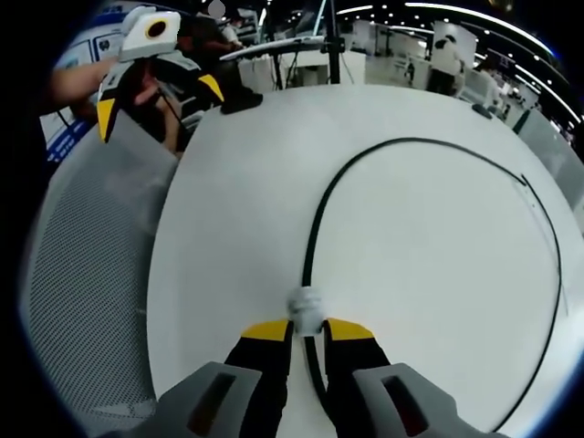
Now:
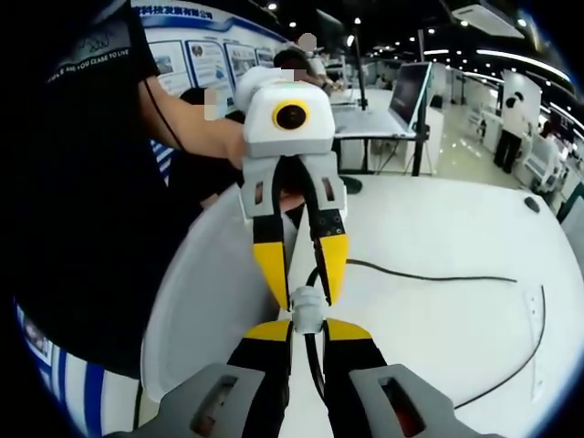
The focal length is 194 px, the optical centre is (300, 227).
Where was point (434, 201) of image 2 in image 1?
[362, 98]
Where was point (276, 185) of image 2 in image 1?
moved
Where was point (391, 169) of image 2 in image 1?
hidden
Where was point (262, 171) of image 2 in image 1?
moved
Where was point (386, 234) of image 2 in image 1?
[299, 130]
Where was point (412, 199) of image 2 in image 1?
[332, 99]
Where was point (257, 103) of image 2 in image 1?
moved
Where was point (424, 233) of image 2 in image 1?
[356, 122]
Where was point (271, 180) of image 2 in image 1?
moved
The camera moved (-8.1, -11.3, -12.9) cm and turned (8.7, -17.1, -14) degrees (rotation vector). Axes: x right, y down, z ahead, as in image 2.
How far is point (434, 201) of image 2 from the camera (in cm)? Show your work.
Same point in image 1: (362, 98)
Lens distortion: too large to triangulate
Estimated depth ≈ 45.6 cm
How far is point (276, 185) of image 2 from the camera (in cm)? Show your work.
Same point in image 1: it moved, so can't triangulate
Estimated depth ≈ 16.0 cm
